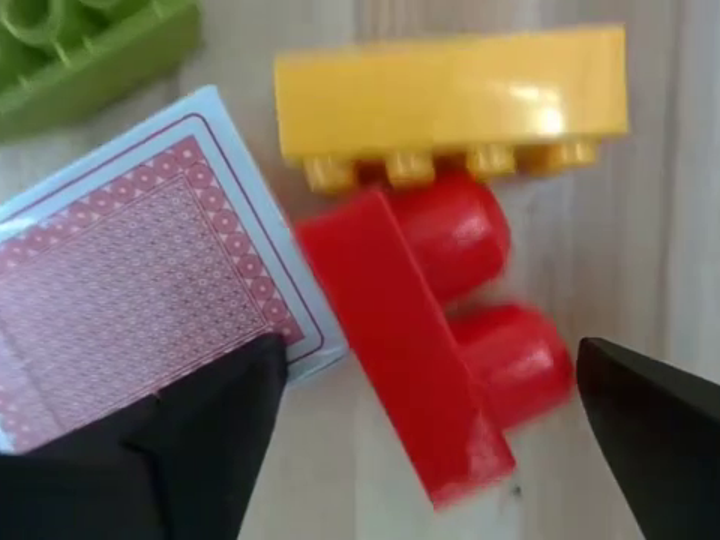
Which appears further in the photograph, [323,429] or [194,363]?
[323,429]

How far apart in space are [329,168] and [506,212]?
4.9cm

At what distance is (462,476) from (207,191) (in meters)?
0.076

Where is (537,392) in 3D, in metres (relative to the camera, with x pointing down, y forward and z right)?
(0.025, 0.096, 0.036)

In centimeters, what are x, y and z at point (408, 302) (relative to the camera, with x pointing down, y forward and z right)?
(0.6, 8.9, 0.9)

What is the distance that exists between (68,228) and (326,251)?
5.8 centimetres

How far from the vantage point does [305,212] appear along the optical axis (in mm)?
120

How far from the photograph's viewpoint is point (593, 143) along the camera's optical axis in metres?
0.086

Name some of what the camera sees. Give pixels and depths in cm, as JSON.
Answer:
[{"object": "green brick", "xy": [41, 54], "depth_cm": 10.3}, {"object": "red-backed card", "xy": [102, 300], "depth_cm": 10.6}, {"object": "red brick", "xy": [429, 353], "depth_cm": 9.0}, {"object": "yellow brick", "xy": [453, 92], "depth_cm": 8.3}]

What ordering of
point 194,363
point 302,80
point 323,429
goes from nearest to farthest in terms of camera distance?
point 302,80, point 194,363, point 323,429

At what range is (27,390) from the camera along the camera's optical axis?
10.9 cm

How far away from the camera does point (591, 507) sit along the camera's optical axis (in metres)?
0.122

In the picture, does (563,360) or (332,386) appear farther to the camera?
(332,386)

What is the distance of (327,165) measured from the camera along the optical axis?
0.289 ft

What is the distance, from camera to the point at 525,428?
0.121m

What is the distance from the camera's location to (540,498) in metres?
0.123

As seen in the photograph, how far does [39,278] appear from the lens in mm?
106

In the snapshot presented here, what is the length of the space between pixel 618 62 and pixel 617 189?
0.133ft
